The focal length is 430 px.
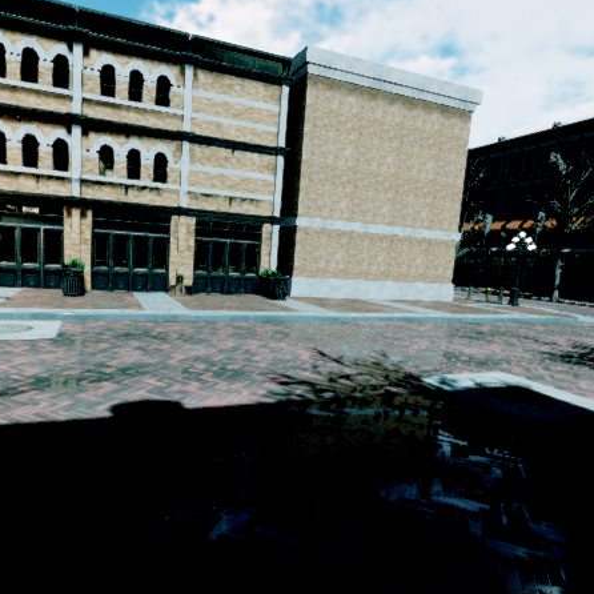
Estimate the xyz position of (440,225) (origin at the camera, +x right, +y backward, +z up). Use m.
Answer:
(7.15, -22.48, 3.59)

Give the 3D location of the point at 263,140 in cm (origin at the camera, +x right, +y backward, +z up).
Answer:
(-145, -1782, 649)

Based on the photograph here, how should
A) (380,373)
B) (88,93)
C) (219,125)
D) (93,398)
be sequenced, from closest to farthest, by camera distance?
(93,398), (380,373), (88,93), (219,125)

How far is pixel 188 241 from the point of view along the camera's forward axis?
1693cm

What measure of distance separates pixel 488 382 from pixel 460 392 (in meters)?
1.00

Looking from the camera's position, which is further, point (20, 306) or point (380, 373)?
point (20, 306)

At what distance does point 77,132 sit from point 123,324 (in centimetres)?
876

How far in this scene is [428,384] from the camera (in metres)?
7.03

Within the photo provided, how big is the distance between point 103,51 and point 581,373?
17195 mm

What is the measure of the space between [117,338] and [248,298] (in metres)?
8.63

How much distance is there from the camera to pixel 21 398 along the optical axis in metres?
4.75

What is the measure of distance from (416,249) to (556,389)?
15.2 meters

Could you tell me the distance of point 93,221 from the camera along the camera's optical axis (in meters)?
15.4

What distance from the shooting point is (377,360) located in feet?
27.7

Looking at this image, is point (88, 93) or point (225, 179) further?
point (225, 179)

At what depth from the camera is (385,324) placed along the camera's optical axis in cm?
1351

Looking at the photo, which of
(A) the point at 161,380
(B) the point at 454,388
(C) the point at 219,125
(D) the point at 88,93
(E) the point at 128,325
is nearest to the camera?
(A) the point at 161,380

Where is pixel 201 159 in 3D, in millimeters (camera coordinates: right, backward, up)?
(-3812, -16787, 5475)

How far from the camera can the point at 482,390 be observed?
6894 millimetres

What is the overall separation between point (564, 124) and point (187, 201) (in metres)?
33.3

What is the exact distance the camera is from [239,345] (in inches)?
342

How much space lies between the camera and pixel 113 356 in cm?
701

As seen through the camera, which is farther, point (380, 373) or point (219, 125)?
point (219, 125)
